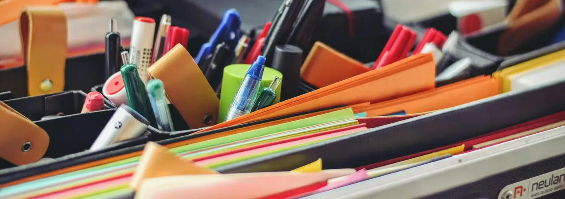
Query: What's the distance to the blue ballpoint pen @ (x=247, y=90) from the camera position? In mm, please. Tell me briefly.
Result: Roughly 591mm.
Query: What's the distance to the green cylinder container from the camera position? In mm, please. Tell me briefly.
Result: Roughly 609mm.
Query: What's the distance to the white pen barrel @ (x=142, y=45) from the camera position? In mm, please. Tell me briefly.
Result: Roughly 653mm.
Query: What's the distance to the green pen @ (x=137, y=91) from the camera position? In mm, please. Tell me briefly.
Result: Roughly 572mm.
Query: What's the distance to pixel (x=489, y=153) from the camera position? In mm, please. Tell me briefly.
Result: Roughly 579mm.
Query: What's the distance to pixel (x=405, y=149) from the camera position? In mm, please. Tell me briefly.
Result: Roughly 600mm.
Query: Distance between the green pen @ (x=137, y=91) and the white pen barrel @ (x=142, y=45) please
In mm, please. Tell me briefly.
Result: Best guess: 93mm.
Query: What distance is pixel (x=438, y=123) from the camera at? In mm, please. Answer in a sentence.
Result: The camera is 608mm from pixel (x=438, y=123).
